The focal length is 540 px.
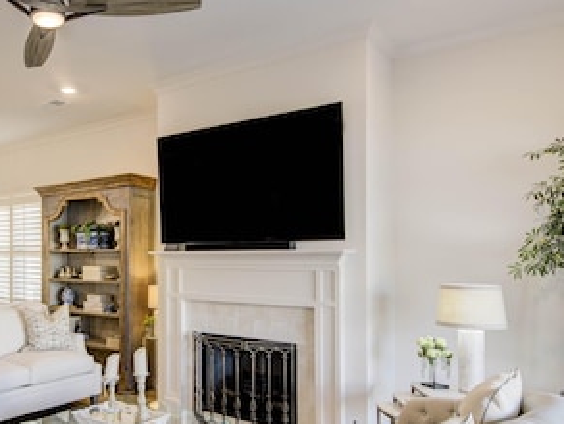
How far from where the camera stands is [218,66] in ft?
13.9

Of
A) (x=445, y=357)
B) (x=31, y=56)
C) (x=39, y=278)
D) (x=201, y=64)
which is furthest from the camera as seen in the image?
(x=39, y=278)

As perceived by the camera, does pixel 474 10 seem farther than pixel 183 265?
No

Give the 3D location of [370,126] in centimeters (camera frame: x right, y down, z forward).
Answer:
(54, -56, 387)

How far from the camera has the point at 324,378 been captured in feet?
12.5

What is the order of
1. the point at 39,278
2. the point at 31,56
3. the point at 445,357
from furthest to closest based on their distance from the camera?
the point at 39,278 → the point at 445,357 → the point at 31,56

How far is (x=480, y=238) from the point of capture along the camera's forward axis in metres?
3.97

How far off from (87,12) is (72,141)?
3.93 meters

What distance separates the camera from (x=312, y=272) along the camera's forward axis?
390 cm

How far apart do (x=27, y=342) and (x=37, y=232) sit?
6.58ft

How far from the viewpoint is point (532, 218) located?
384 centimetres

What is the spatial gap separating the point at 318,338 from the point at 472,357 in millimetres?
944

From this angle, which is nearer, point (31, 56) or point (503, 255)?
point (31, 56)

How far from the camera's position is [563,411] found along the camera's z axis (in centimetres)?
240

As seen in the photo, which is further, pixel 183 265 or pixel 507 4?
pixel 183 265

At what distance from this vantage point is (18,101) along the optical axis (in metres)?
4.75

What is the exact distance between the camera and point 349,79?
388 centimetres

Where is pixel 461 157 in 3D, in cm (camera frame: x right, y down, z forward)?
(116, -35, 407)

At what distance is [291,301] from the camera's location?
3.95m

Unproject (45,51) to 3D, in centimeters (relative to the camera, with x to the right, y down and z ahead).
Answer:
(-131, -89, 282)

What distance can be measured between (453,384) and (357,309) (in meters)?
0.82

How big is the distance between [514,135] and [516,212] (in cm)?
50

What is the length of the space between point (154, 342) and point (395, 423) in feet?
8.89
